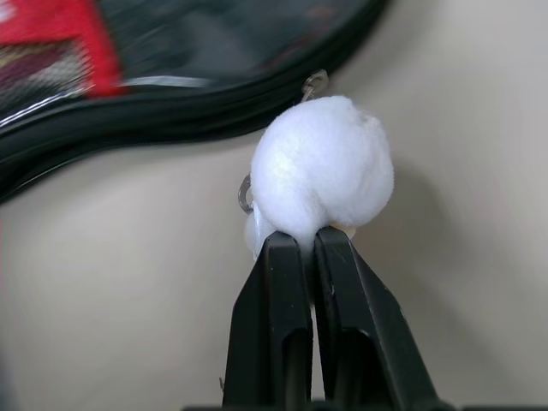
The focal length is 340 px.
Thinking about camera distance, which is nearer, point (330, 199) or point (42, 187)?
point (330, 199)

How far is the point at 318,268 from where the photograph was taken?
0.246 feet

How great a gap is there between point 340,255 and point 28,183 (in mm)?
157

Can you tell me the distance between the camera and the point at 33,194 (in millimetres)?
160

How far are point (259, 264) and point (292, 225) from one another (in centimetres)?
1.3

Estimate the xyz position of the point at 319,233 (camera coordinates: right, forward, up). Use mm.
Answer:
(12, 83, -6)

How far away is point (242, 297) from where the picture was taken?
0.07m

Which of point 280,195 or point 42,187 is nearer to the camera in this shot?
point 280,195

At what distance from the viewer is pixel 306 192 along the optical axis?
84 millimetres

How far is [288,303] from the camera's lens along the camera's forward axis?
0.211 ft

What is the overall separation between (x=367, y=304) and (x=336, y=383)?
0.02 meters

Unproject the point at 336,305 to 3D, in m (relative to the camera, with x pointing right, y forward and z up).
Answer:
(0.013, 0.064, -0.019)

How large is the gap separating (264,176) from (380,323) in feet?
0.15

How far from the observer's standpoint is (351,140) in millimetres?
86

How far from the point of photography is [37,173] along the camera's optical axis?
0.16 metres

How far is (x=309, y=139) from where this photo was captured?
86 mm

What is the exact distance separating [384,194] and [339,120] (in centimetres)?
2.4

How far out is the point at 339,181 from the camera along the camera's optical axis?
8.4 cm

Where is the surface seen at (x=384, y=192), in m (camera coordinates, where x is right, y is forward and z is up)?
(0.031, 0.091, 0.004)

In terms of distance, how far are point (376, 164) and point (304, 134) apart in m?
0.02

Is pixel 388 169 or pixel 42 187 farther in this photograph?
pixel 42 187
